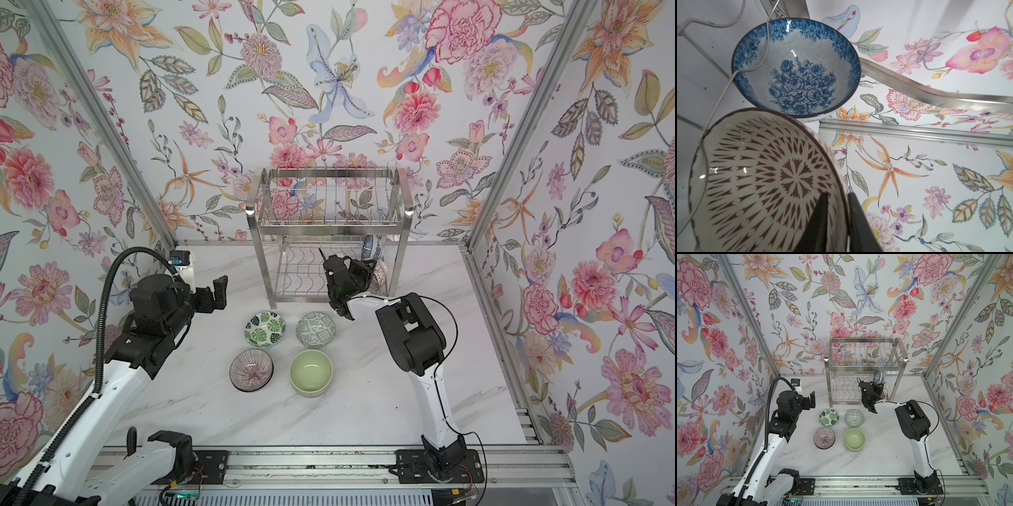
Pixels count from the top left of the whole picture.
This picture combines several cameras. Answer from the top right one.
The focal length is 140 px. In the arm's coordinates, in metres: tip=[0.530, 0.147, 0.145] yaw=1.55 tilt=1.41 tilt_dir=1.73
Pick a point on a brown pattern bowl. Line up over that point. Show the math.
Brown pattern bowl: pixel (762, 178)
Going straight down, the gripper lands at: (716, 183)
Offset right in the picture ≈ 0.019 m
Offset up in the picture ≈ -0.008 m (measured in the arm's xy plane; from this camera angle, the point appears above the landing spot)
Picture right, in the arm's axes = (cos(yaw), sin(yaw)) = (cos(1.55), sin(1.55)) = (0.021, 1.000)
Picture up, in the arm's axes = (-sin(yaw), cos(yaw)) = (-1.000, 0.021)
Move = offset right × picture right + offset up × picture up = 0.019 × (0.021, 1.000) + (-0.008) × (-1.000, 0.021) = (0.008, 0.019) m
New position = tip + move = (0.530, 0.147) + (0.008, 0.019) = (0.538, 0.166) m
Distance to move = √(0.008² + 0.019²) = 0.021 m
Lined up to begin with (within 0.02 m)? 0.021 ≥ 0.02, so no
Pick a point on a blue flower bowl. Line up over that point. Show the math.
Blue flower bowl: pixel (797, 67)
Going straight down, the gripper lands at: (716, 183)
Offset right in the picture ≈ 0.105 m
Offset up in the picture ≈ 0.084 m
Picture right, in the arm's axes = (cos(yaw), sin(yaw)) = (cos(1.55), sin(1.55)) = (0.021, 1.000)
Picture up, in the arm's axes = (-sin(yaw), cos(yaw)) = (-1.000, 0.021)
Move = offset right × picture right + offset up × picture up = 0.105 × (0.021, 1.000) + 0.084 × (-1.000, 0.021) = (-0.082, 0.107) m
New position = tip + move = (0.530, 0.147) + (-0.082, 0.107) = (0.448, 0.254) m
Distance to move = √((-0.082)² + 0.107²) = 0.135 m
Lined up to begin with (within 0.02 m)? 0.135 ≥ 0.02, so no
